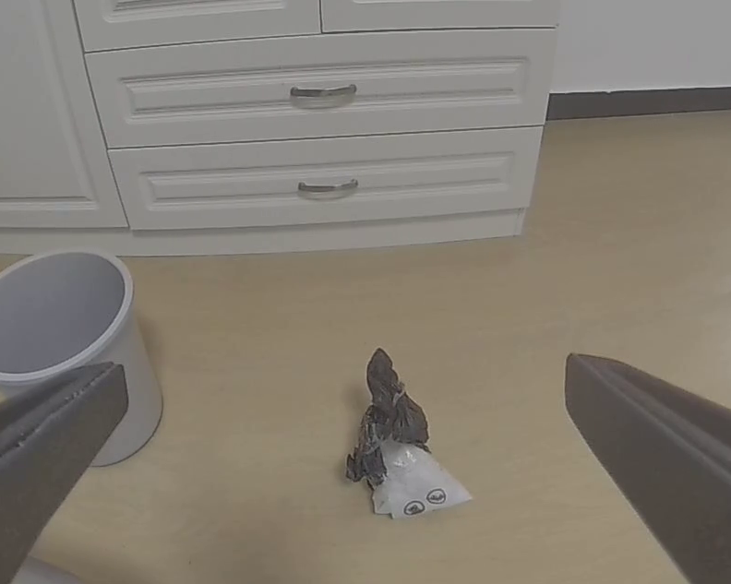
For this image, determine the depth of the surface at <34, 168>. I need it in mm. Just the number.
770
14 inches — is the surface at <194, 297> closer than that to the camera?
no
